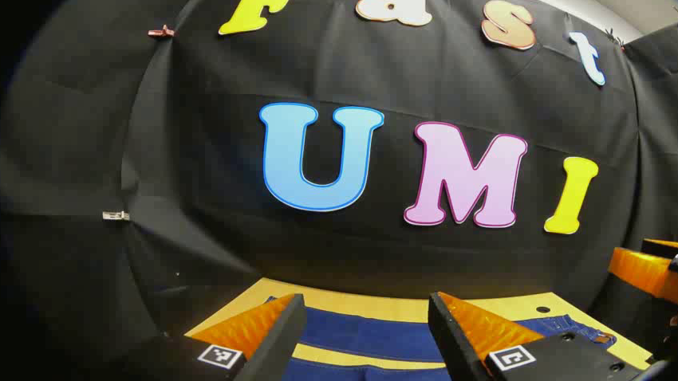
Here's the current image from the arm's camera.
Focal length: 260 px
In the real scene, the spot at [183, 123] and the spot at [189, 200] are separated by 31.7 cm, point to point.
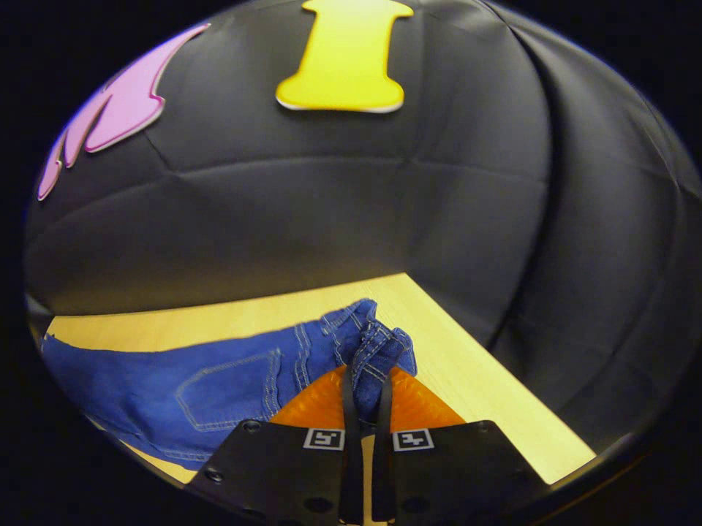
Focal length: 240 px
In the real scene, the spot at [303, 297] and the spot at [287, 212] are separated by 15.7 cm, point to point.
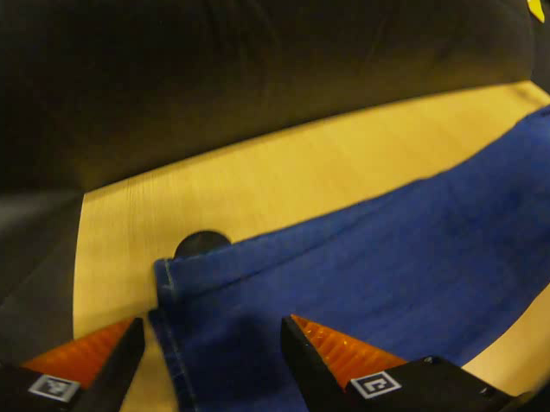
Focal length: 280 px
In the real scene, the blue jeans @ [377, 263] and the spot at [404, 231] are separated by 5.0 cm, point to point.
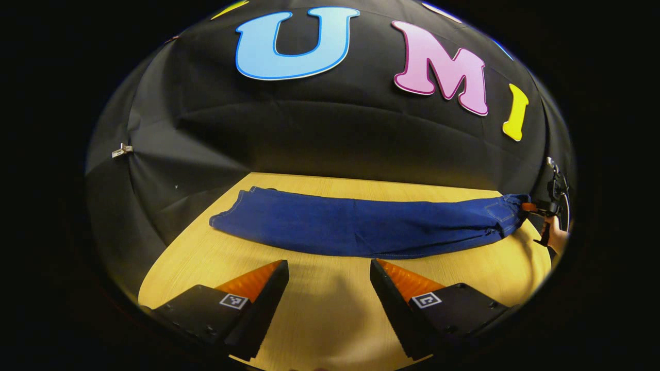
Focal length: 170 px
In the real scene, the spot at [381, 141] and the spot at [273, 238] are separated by 38.5 cm, point to point.
